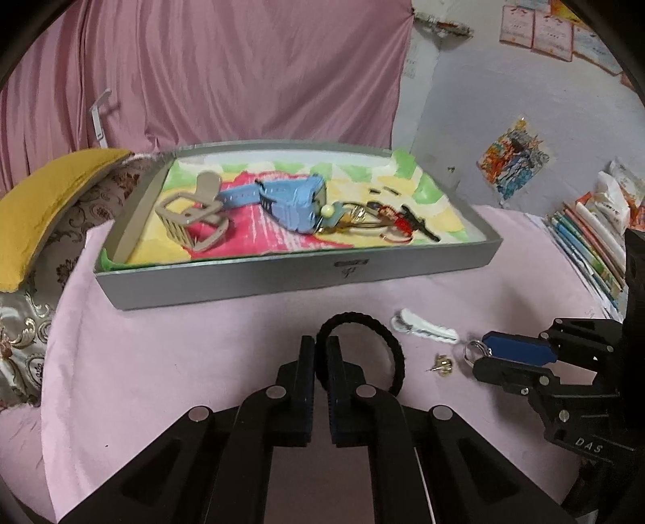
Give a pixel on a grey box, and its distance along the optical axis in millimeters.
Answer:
(282, 278), 148 millimeters

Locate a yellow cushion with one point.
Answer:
(44, 202)

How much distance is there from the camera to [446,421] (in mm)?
59

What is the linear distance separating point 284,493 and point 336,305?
117 mm

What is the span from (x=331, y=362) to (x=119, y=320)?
0.143m

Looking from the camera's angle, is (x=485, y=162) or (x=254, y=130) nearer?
(x=485, y=162)

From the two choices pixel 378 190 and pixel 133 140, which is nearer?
pixel 378 190

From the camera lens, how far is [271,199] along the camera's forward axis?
0.190 meters

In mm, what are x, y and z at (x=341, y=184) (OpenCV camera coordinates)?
(28, -116, 284)

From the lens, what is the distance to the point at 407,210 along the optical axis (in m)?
0.243

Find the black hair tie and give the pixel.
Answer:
[393, 347]

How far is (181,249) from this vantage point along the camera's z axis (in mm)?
167

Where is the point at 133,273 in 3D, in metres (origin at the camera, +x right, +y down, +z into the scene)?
(-0.103, -0.004, 0.110)

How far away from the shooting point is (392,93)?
3.239ft

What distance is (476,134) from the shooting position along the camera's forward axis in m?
0.848

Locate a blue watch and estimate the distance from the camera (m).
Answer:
(294, 206), 0.175 m

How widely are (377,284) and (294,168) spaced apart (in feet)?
0.688

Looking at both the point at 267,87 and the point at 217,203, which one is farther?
the point at 267,87

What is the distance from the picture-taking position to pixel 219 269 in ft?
0.417

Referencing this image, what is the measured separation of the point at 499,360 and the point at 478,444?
89 mm

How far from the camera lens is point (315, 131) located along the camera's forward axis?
43.08 inches
